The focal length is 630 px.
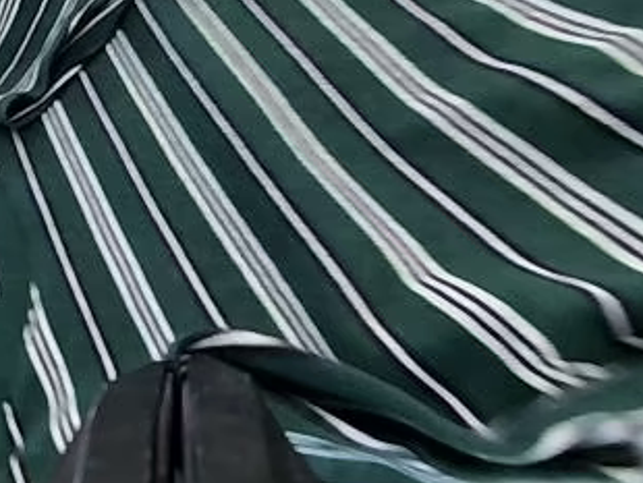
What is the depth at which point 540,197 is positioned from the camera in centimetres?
17.5

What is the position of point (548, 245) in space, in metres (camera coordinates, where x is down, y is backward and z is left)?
(0.002, -0.168, -0.054)

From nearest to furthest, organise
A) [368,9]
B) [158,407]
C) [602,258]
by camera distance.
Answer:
[158,407]
[602,258]
[368,9]

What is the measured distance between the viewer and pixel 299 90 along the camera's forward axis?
21.7 centimetres

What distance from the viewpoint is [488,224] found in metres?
0.176

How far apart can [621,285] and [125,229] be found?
0.478 feet

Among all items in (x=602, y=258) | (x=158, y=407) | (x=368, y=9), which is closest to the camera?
(x=158, y=407)

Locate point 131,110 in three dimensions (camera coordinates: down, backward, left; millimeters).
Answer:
(-50, -237, 72)

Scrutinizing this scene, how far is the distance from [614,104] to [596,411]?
77mm

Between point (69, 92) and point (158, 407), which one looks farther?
point (69, 92)

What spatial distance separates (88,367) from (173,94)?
0.106 m

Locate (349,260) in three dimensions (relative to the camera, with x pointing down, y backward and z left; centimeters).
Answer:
(0.5, -18.2, -0.7)

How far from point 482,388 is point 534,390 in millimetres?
11

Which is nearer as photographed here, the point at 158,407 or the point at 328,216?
the point at 158,407

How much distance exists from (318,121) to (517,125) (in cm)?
5.8

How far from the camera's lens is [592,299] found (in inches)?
6.24

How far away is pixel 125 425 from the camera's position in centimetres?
7.2

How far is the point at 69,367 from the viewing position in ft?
0.631

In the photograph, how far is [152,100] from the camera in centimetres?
23.5

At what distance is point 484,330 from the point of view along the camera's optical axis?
0.159 meters

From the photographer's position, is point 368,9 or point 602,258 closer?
point 602,258

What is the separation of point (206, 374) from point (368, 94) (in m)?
0.142

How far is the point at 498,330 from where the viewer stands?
15.9cm
